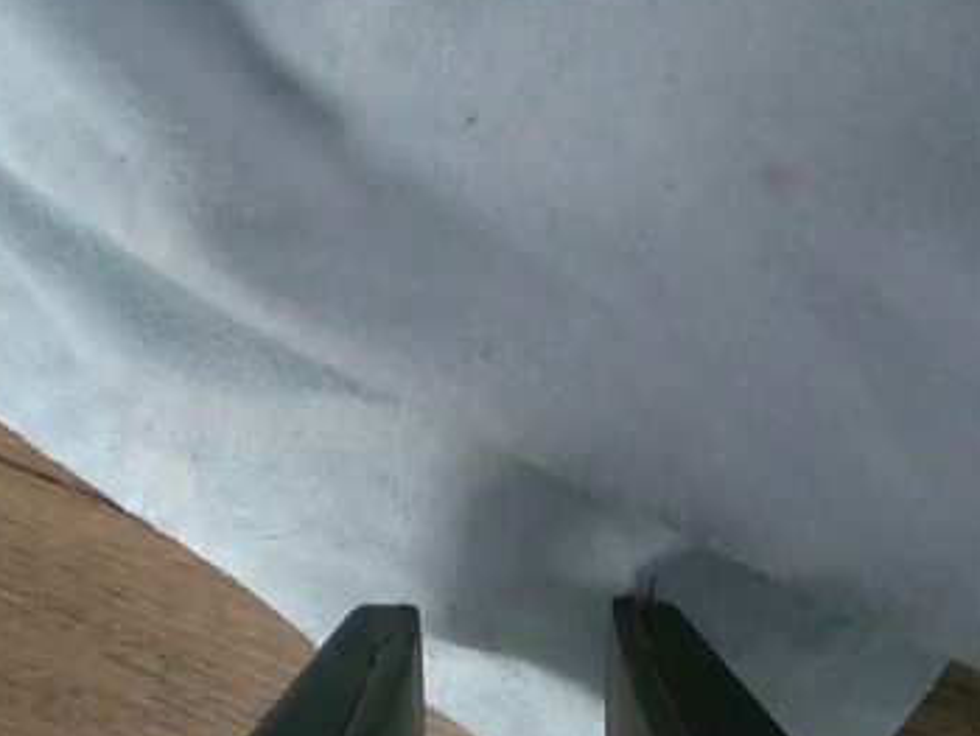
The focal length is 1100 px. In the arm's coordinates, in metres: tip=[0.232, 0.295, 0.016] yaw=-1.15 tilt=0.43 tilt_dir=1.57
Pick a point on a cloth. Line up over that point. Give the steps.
Cloth: at (536, 107)
Where the gripper would land: (534, 637)
Gap right in the picture ≈ 0.000 m
Gap up in the picture ≈ 0.048 m
Picture right, in the arm's axes = (cos(yaw), sin(yaw)) = (cos(-1.15), sin(-1.15)) = (0.408, -0.913)
Picture up, in the arm's axes = (-sin(yaw), cos(yaw)) = (0.913, 0.408)
Move = gap right × picture right + gap up × picture up = 0.000 × (0.408, -0.913) + 0.048 × (0.913, 0.408) = (0.044, 0.020) m
New position = tip + move = (0.232, 0.295) + (0.044, 0.020) = (0.276, 0.315) m
Length of the move = √(0.044² + 0.020²) = 0.048 m
Lined up before moving (within 0.02 m)? 0.048 ≥ 0.02, so no
